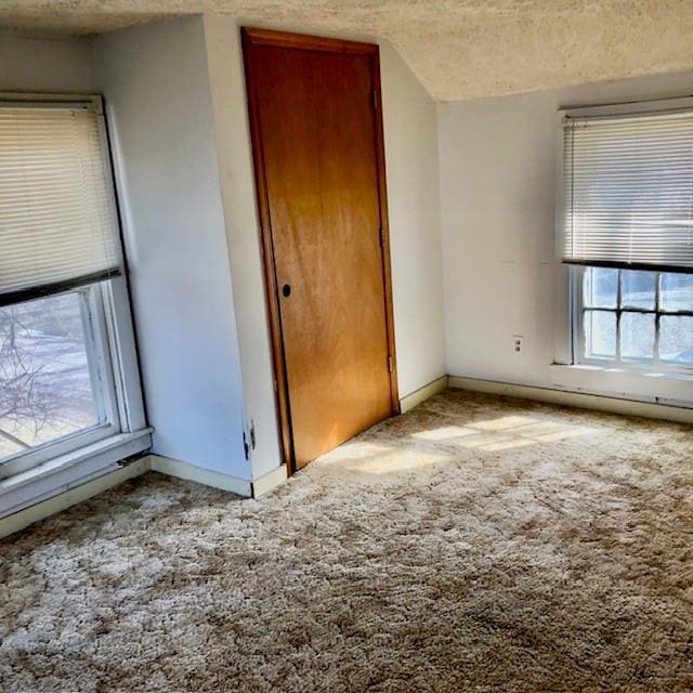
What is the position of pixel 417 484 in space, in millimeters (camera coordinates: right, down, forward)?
(323, 630, 3492)

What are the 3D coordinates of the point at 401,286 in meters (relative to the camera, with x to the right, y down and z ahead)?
(0.31, -0.34, 4.32)

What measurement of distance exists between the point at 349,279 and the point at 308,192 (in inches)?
20.8

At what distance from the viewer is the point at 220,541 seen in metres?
3.11

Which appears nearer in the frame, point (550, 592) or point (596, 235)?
point (550, 592)

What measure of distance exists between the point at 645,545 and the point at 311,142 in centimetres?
225

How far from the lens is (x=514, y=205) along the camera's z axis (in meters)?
4.32

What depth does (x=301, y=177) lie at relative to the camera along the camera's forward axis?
3564 millimetres

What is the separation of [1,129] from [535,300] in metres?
2.85

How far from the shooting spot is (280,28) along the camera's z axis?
333cm

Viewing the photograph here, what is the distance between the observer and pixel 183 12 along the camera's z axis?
9.76 feet

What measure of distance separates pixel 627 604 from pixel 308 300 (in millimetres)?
1930

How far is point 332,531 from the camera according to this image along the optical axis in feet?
10.3

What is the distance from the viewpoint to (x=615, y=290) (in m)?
4.11

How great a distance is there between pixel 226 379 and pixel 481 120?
83.4 inches

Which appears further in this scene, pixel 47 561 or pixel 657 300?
pixel 657 300

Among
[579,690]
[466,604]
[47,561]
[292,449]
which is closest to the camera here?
[579,690]

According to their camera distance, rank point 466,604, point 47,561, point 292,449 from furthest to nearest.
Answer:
point 292,449 → point 47,561 → point 466,604

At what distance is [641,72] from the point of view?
3.72 m

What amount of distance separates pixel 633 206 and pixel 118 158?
2533 millimetres

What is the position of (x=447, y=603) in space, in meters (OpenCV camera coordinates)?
(0.34, 0.87, 2.60)

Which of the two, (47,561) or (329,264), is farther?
(329,264)

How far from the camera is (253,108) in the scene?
3271mm
